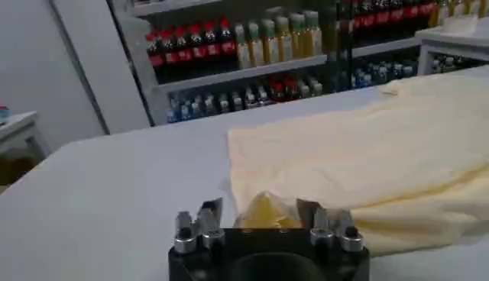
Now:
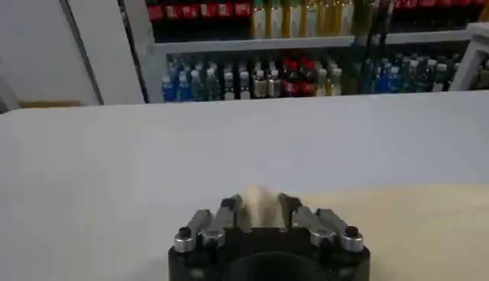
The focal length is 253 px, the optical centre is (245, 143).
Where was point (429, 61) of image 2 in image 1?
[396, 66]
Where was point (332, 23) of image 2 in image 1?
[305, 47]
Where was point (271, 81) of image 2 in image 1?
[262, 102]
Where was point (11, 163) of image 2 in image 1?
[84, 166]
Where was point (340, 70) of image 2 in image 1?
[320, 85]
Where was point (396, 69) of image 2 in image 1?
[369, 76]
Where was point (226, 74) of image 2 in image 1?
[222, 102]
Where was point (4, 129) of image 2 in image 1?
[70, 151]
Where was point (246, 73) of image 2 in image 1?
[239, 99]
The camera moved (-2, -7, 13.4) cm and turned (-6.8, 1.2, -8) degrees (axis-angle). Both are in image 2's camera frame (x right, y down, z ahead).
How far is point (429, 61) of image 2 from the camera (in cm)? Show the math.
In image 1: (396, 66)
Lens distortion: small
Without the rotation = (396, 66) rotated by (6.8, -1.2, 8) degrees = (406, 56)
Shift in x = 406 - 429 = -23 px
Pixels from centre = 406 - 245 = 161 px
Depth = (focal length * move right - pixels from centre * move ahead) / shift = (253 * (-2) - 161 * 13.4) / (-23) = (-506 - 2157.4) / (-23) = -2663.4 / (-23) = 115.8 cm
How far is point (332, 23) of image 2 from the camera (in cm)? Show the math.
In image 1: (305, 47)
Lens distortion: small
Without the rotation = (305, 47) rotated by (6.8, -1.2, 8) degrees = (318, 21)
Shift in x = 318 - 332 = -14 px
Pixels from centre = 318 - 245 = 73 px
Depth = (focal length * move right - pixels from centre * move ahead) / shift = (253 * (-2) - 73 * 13.4) / (-14) = (-506 - 978.2) / (-14) = -1484.2 / (-14) = 106.0 cm
